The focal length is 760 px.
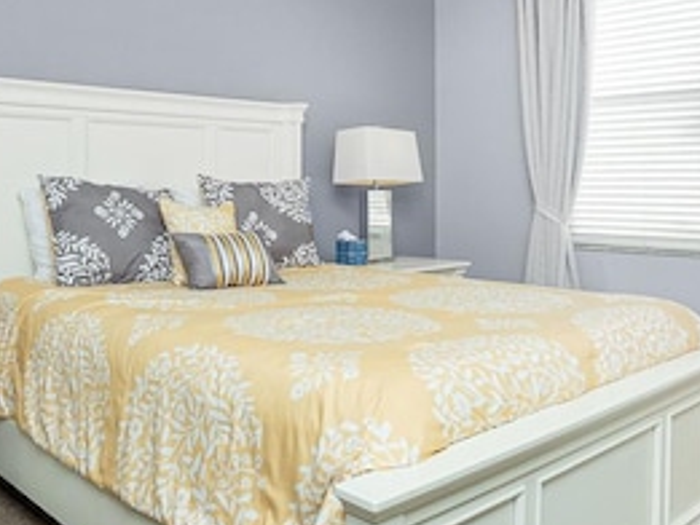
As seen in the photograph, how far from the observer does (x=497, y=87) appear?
465 cm

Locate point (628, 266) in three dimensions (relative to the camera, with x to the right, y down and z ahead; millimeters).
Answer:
(1479, 3, 4211)

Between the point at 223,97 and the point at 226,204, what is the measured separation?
77 centimetres

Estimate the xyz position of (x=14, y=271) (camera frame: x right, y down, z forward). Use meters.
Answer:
(-1.35, 0.03, 3.01)

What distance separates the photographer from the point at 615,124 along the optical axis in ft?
13.8

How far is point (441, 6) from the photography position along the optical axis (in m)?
4.90

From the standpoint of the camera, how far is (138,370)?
196 cm

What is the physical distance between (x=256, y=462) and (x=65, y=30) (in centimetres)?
238

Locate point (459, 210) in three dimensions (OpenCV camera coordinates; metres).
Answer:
(0.69, -0.35, 4.89)

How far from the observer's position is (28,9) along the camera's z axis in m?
3.06

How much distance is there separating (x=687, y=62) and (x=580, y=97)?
55 centimetres

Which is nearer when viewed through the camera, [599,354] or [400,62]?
[599,354]

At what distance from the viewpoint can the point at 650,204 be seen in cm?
412

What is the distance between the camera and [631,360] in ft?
7.11

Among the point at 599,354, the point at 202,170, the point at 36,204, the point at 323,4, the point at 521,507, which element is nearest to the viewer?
the point at 521,507

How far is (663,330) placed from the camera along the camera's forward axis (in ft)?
7.71

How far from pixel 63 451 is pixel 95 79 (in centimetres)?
175

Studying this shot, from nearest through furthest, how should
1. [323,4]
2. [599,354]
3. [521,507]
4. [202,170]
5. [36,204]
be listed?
[521,507] → [599,354] → [36,204] → [202,170] → [323,4]

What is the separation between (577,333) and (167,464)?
109 cm

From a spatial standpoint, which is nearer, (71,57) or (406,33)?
(71,57)

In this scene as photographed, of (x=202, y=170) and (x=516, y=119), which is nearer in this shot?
(x=202, y=170)

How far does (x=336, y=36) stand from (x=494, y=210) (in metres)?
1.43

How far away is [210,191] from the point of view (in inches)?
132
